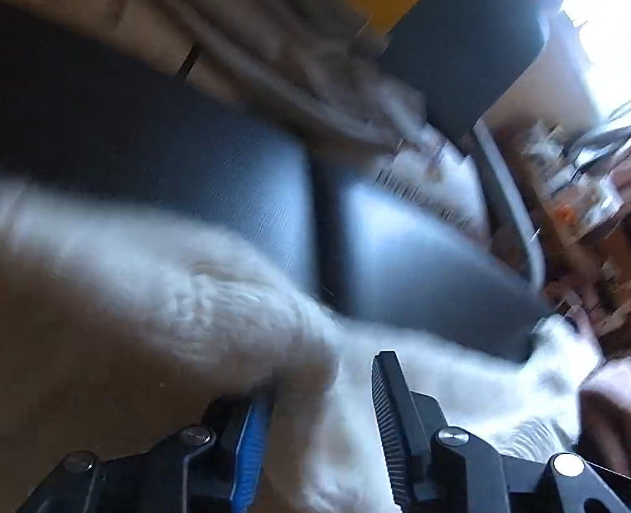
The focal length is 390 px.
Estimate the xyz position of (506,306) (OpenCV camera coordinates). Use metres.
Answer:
(0.225, 0.059, 0.419)

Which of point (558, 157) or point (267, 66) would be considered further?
point (558, 157)

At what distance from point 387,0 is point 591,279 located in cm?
130.2

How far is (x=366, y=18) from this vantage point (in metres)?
0.556

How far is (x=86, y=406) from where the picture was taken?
4.23 inches

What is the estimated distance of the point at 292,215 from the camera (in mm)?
249

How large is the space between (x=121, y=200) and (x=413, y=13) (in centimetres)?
73.3

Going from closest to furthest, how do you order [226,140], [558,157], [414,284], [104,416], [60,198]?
[104,416]
[60,198]
[226,140]
[414,284]
[558,157]

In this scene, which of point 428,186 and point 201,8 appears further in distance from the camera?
point 428,186

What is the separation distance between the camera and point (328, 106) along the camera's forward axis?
52.2 cm

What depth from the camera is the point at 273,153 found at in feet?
0.864

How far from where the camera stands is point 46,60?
0.166 meters

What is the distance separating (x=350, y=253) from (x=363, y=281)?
0.021 metres

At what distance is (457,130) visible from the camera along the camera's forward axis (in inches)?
35.31

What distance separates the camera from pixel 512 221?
2.575ft

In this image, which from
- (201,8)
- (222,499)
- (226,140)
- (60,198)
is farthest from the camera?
(201,8)

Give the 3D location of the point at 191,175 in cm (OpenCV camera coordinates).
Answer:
(-6.8, -4.4, 20.5)

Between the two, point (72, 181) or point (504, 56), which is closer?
point (72, 181)

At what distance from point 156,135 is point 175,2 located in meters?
0.322

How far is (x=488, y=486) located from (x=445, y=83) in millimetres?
895

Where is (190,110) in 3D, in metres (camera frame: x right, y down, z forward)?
(-0.080, -0.092, 0.227)

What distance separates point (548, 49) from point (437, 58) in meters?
0.638

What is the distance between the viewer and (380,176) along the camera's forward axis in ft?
2.016
